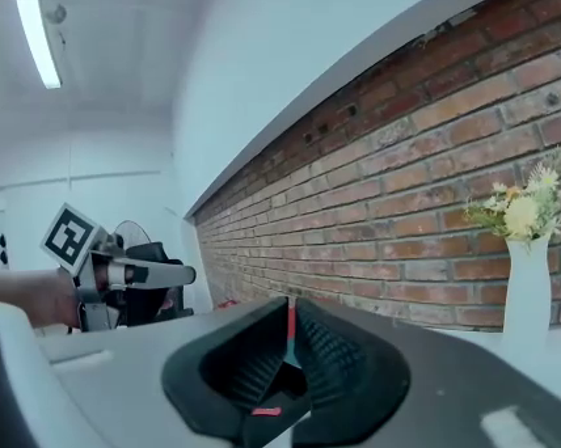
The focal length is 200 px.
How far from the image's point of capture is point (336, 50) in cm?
34.0

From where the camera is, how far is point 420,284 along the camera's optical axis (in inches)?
16.97

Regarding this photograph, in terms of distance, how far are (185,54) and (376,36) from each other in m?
2.41

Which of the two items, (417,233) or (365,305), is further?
(365,305)

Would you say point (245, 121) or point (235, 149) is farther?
point (235, 149)

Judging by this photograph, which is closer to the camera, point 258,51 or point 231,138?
point 258,51

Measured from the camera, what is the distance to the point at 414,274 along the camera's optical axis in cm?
44.0

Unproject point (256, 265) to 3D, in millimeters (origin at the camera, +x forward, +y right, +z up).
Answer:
(1186, -146, -249)

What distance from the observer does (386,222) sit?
0.49 metres

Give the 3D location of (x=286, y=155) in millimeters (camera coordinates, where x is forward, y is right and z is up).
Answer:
(777, 23, 282)

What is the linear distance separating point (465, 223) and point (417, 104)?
0.961 feet

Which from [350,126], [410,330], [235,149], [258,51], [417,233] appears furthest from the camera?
[235,149]

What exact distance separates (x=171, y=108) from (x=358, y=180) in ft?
10.69

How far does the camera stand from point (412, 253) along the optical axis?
1.440 feet

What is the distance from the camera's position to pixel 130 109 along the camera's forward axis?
7.468 ft

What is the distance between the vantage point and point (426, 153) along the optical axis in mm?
365

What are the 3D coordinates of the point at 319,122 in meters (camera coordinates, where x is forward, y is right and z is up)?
(0.602, 0.128, 0.340)

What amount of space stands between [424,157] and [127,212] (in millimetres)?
3005

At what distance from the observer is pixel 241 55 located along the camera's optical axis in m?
0.68

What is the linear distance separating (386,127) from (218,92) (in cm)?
93.5

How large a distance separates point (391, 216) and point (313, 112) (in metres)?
0.43

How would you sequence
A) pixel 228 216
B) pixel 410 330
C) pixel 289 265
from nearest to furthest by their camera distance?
pixel 410 330 < pixel 289 265 < pixel 228 216

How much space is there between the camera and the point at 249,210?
113.4cm
